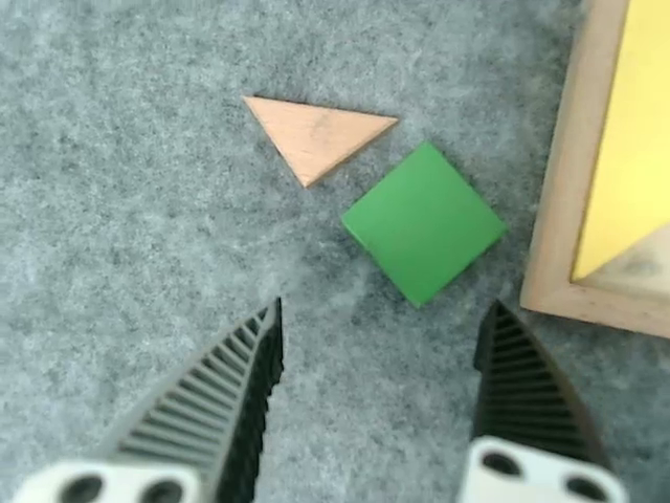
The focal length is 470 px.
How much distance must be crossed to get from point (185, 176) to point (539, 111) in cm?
11.5

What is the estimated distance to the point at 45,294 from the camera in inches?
6.53

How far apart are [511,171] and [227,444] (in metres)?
0.115

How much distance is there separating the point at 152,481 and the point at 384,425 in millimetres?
93

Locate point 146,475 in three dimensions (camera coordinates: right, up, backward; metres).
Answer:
(-0.029, -0.034, -0.072)

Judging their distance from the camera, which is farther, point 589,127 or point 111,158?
point 111,158

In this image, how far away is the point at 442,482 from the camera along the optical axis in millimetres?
151

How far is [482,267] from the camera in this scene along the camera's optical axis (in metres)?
0.150

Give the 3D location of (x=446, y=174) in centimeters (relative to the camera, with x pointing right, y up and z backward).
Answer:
(3.3, 2.4, -14.1)

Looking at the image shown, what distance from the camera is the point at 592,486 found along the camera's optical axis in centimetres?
7.1

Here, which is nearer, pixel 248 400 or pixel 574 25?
pixel 248 400

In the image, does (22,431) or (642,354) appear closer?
(642,354)

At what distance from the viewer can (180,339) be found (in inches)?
6.36

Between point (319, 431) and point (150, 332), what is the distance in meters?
0.067

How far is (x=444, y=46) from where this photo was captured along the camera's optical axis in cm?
14.9

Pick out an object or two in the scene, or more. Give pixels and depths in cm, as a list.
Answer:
- tan triangle (316, 135): 14.8 cm
- green square (424, 222): 14.2 cm

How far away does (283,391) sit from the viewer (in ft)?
0.509

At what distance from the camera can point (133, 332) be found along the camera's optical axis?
163 millimetres
